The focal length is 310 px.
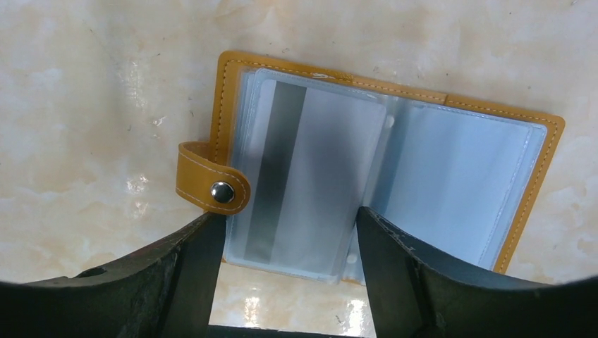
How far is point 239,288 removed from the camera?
167 mm

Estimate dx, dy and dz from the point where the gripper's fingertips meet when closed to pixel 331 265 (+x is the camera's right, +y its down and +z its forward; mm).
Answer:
(20, 26, 3)

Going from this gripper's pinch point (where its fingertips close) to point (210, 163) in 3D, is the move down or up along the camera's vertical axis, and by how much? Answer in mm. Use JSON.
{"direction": "up", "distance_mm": 23}

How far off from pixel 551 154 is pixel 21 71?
251 mm

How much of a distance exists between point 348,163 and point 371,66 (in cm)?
4.5

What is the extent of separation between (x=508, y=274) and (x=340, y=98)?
0.137 metres

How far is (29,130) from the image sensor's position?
0.141 m

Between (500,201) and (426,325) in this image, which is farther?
(500,201)

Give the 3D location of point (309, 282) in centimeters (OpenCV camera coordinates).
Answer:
(0.6, 6.1, 16.7)

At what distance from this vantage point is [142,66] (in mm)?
134

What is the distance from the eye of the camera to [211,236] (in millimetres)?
121

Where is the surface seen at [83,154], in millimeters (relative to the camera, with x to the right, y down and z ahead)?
(-104, -8, 145)

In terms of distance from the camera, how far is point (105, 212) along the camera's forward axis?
0.503 feet

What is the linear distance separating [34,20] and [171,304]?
13.5 centimetres

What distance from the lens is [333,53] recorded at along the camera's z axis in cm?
13.5

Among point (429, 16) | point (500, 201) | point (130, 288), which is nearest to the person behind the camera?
point (130, 288)

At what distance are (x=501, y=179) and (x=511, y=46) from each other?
2.45 inches

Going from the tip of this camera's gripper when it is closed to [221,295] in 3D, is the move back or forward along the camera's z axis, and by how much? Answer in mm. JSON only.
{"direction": "forward", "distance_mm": 19}

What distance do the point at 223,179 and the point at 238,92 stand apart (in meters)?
0.042

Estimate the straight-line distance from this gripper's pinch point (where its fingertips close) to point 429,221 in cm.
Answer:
6.9

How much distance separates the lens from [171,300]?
83 mm

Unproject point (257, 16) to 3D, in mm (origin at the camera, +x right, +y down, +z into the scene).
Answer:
(-18, -66, 130)

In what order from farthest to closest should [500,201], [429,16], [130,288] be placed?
[500,201] → [429,16] → [130,288]

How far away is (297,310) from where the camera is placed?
172 millimetres

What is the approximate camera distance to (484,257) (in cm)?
16.2

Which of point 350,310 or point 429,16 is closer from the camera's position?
point 429,16

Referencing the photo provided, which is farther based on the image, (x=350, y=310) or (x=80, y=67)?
(x=350, y=310)
